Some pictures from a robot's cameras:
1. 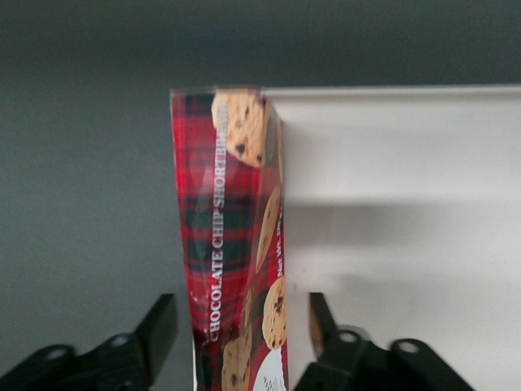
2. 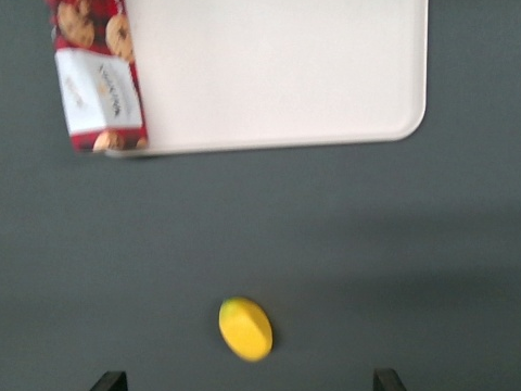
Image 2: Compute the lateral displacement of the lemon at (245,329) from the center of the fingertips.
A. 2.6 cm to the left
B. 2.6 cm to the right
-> A
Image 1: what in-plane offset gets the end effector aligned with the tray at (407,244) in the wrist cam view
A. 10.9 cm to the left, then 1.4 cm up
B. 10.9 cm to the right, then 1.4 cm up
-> B
